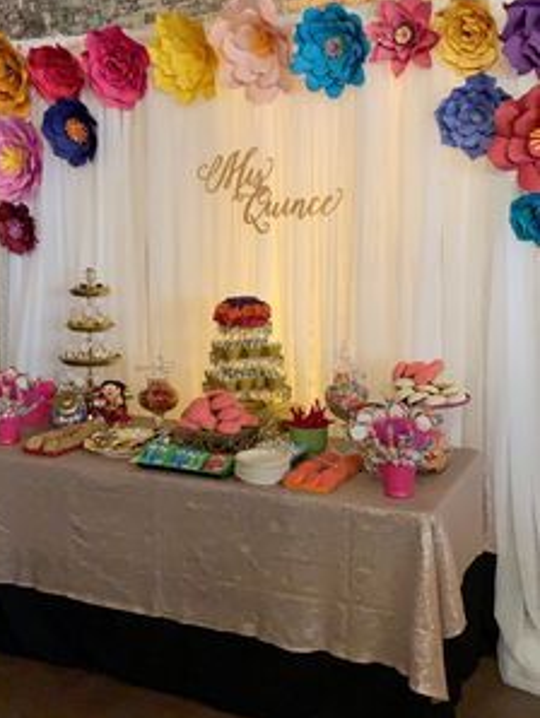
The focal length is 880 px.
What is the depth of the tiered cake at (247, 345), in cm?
277.0
